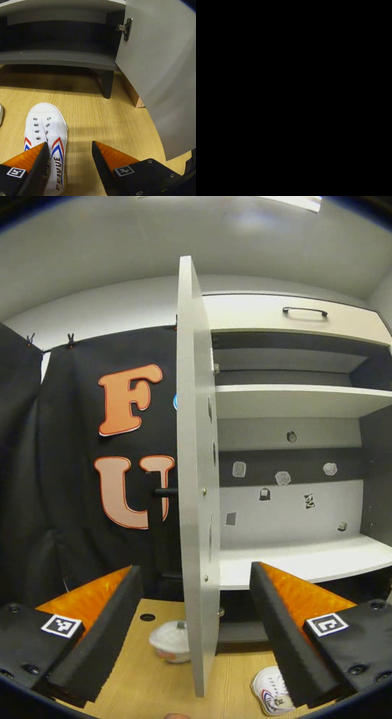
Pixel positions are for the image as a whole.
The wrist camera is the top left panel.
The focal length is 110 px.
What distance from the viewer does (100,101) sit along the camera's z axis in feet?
1.037

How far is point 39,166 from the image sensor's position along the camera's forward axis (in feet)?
0.265

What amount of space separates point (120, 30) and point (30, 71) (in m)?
0.359

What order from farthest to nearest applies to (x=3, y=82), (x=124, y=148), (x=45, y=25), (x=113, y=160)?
(x=45, y=25)
(x=3, y=82)
(x=124, y=148)
(x=113, y=160)

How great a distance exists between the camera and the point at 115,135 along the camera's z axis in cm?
23.8

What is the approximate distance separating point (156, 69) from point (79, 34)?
0.440 meters

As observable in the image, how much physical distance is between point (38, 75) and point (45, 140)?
290 millimetres

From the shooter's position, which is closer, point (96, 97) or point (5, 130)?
point (5, 130)

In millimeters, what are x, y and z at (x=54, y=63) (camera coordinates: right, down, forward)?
(-94, -87, 214)

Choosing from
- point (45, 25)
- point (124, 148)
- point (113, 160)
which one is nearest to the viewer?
point (113, 160)

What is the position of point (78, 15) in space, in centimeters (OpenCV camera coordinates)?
(-5.3, -42.5, 35.3)

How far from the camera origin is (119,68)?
0.246 metres

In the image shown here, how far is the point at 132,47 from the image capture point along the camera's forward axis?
176mm

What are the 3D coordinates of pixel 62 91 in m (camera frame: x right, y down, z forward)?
(-0.105, -0.021, 0.309)

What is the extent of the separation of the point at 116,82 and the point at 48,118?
0.304m

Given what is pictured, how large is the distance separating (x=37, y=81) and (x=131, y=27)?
329mm

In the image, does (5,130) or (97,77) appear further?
(97,77)

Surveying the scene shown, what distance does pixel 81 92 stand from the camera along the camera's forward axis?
0.327 metres

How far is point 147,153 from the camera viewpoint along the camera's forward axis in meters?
0.213

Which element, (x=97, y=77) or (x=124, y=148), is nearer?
(x=124, y=148)

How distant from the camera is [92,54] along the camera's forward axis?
0.914 ft

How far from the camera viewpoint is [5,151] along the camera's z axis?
130 mm

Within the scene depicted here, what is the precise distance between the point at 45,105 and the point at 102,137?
14.8cm
